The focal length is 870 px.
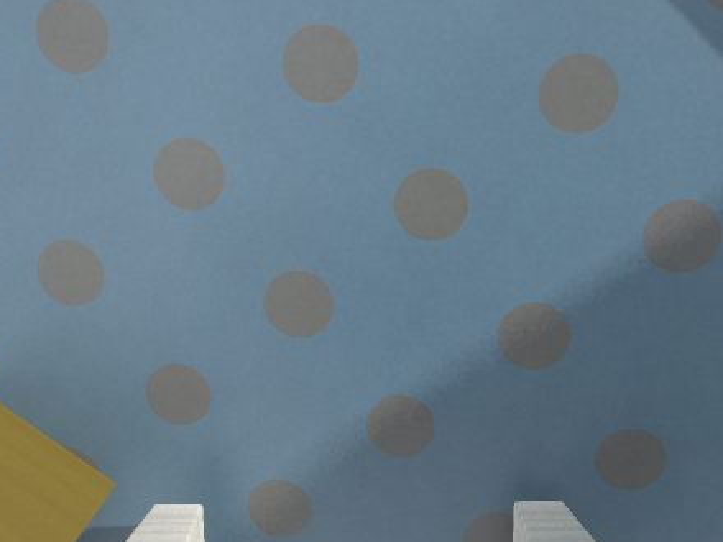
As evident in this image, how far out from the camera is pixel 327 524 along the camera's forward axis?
125mm

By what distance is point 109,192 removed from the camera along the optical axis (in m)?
0.114

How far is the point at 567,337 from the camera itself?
0.114 metres

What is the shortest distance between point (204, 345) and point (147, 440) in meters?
0.018

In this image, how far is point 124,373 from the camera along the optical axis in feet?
0.399

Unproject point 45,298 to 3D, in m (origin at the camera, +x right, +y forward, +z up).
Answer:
(-0.044, 0.120, -0.004)

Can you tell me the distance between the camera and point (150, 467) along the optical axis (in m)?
0.126

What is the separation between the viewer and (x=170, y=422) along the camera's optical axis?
0.123m

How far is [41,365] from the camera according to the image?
12.3 centimetres

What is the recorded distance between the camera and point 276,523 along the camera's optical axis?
0.126m

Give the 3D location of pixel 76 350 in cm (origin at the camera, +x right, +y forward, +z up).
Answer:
(-4.0, 12.1, -1.1)

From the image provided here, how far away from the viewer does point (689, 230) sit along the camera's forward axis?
10.9 cm

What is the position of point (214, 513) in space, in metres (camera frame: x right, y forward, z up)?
(-0.022, 0.127, -0.035)
